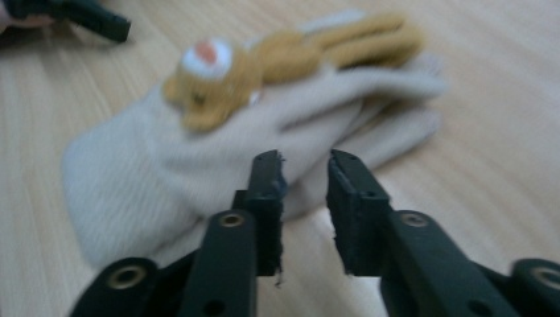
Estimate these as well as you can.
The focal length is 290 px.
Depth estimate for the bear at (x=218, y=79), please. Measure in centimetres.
11.8cm from the camera.
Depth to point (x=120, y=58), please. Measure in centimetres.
23.1cm, roughly.
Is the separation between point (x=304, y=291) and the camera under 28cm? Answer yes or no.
yes
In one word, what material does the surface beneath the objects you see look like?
Wood
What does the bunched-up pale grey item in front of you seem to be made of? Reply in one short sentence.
It seems to be made of soft fabric.
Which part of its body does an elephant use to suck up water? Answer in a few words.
Its trunk
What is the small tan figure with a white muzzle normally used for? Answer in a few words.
Playing or cuddling
